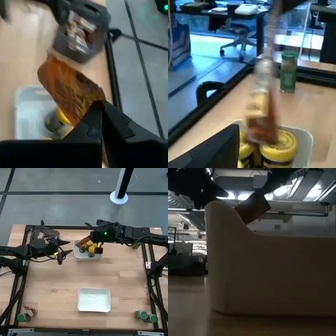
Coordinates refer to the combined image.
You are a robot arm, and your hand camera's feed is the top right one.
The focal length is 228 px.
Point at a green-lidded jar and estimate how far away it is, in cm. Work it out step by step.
Location: (288, 71)
Edge pixels: (287, 92), (288, 50)
Apparent span = √((288 - 287)² + (92 - 50)²) = 42 px
Physical span ≈ 11.2 cm
Depth = focal length · physical span / apparent span = 228 · 11.2 / 42 = 60.8 cm
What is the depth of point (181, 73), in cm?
280.1
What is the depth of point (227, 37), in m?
3.75
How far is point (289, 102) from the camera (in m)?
0.59
